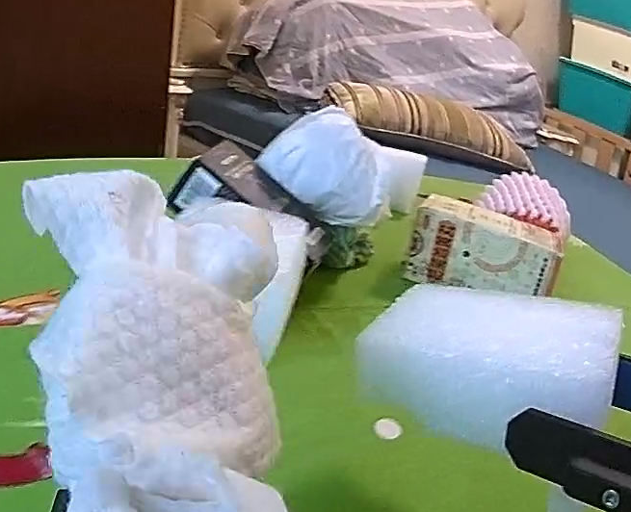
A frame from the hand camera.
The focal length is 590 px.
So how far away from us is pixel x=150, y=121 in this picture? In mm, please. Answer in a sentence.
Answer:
Its depth is about 836 mm.
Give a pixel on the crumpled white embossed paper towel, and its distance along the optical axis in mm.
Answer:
x=157, y=414, 89 mm
